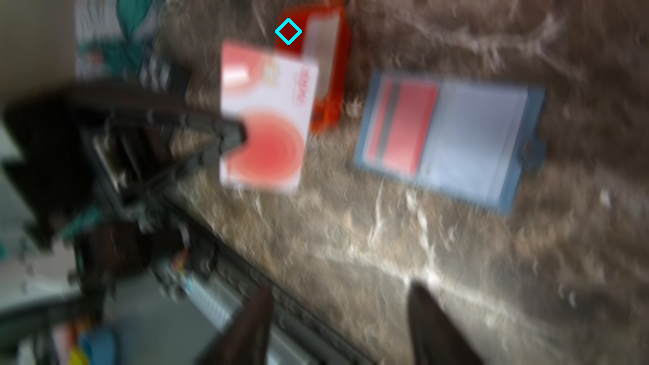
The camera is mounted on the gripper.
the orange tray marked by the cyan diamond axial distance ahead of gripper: 29 cm
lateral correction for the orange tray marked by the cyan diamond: left
